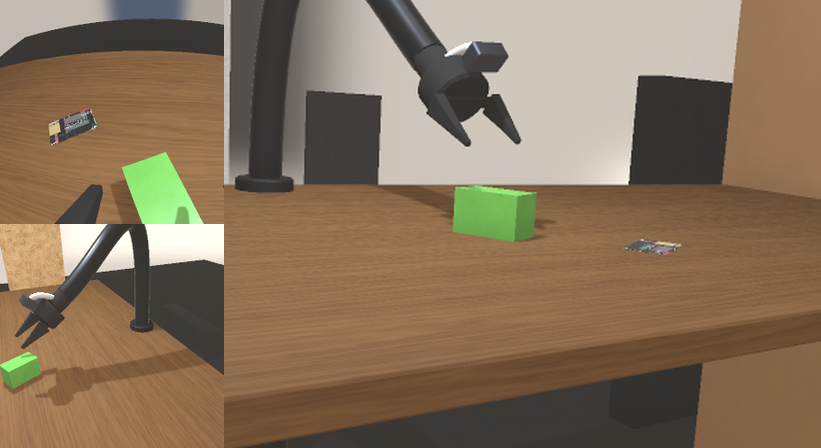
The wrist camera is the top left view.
checking depth order, the block at [162, 203] or the point at [124, 58] nearer the camera? Tell me briefly. Looks like the block at [162, 203].
What's the depth to the card at [72, 126]? No need to be exact. Tell me briefly. Somewhere near 29 cm.
I need the actual distance from the block at [162, 203] to the card at [72, 126], not the on-screen one. No need to be exact. Tell me briefly. Around 21 cm, point to point.
Along the viewing direction, how far away is the point at [214, 58]? No need to be exact. Answer in a sentence. Its depth is about 39 cm.
Work out how far the point at [205, 154] is from the camera's viewpoint. No need to be exact. Answer in a sentence. I'd estimate 21 cm.
How far are the point at [92, 74] and the point at [205, 154] from each other? No need to be exact. Answer in a sentence. That's roughly 31 cm.
